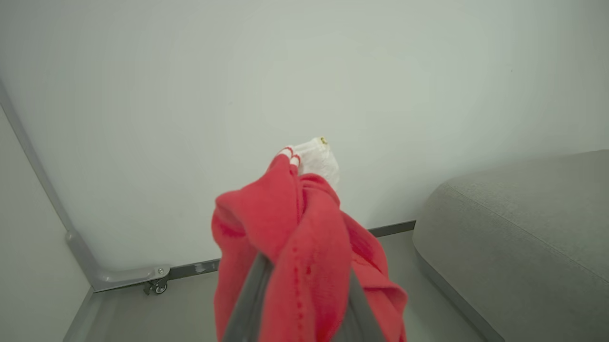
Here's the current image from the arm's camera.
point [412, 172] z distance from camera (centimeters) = 82.7
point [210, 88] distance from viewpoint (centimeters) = 55.2
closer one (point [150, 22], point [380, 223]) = point [150, 22]
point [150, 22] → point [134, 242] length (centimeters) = 58.2
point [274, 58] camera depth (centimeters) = 55.7
